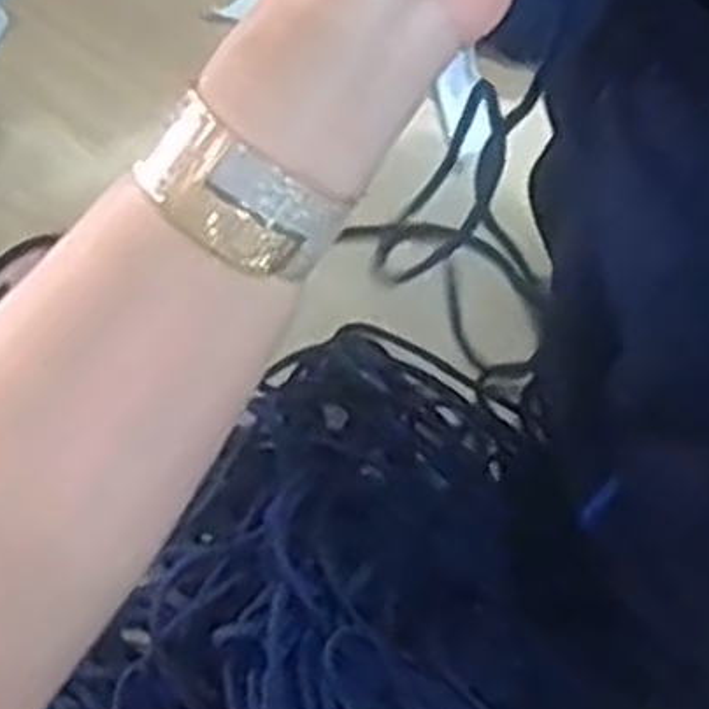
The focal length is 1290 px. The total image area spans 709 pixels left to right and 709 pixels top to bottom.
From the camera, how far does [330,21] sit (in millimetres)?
283

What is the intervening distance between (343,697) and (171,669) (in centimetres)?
8.3

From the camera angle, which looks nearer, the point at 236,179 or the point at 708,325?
the point at 236,179

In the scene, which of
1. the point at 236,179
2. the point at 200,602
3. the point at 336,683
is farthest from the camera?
the point at 200,602

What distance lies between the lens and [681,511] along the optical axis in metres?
0.433

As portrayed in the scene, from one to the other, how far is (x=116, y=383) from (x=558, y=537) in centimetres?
26.6

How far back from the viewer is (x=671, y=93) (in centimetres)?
32.1

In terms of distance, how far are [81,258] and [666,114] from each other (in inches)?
5.96

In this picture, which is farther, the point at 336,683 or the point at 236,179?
the point at 336,683

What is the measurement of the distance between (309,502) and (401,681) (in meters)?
0.074

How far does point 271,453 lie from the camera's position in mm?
542

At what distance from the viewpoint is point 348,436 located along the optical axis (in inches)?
21.92

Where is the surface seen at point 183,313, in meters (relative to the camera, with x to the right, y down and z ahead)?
(-0.040, -0.010, 0.305)

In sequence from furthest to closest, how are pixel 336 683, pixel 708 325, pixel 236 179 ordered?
pixel 336 683, pixel 708 325, pixel 236 179

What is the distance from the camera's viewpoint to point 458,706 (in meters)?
0.458

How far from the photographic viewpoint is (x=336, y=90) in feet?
0.962

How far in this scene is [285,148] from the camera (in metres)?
0.300

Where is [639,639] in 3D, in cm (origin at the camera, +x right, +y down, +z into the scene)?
(11.3, 11.2, 51.8)

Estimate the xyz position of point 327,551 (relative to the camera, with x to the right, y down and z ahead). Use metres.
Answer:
(-0.010, 0.072, 0.481)

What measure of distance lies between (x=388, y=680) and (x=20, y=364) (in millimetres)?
199

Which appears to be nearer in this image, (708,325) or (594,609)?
(708,325)

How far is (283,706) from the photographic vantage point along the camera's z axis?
45.0 centimetres

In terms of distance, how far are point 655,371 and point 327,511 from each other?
0.157 metres
